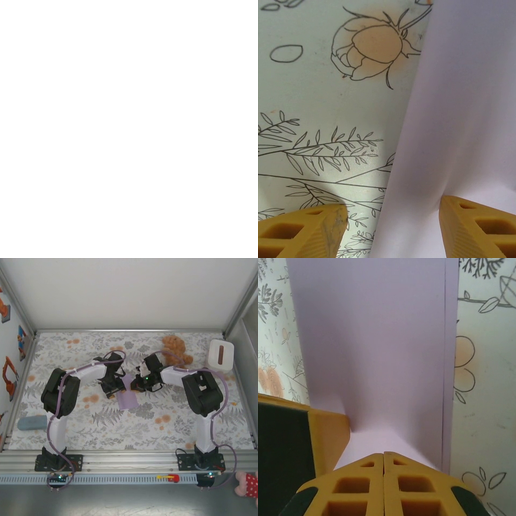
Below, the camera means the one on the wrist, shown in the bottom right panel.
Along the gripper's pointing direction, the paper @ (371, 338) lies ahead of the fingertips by 3.4cm.
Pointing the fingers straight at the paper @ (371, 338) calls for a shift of 0.6cm to the left and 4.7cm up.
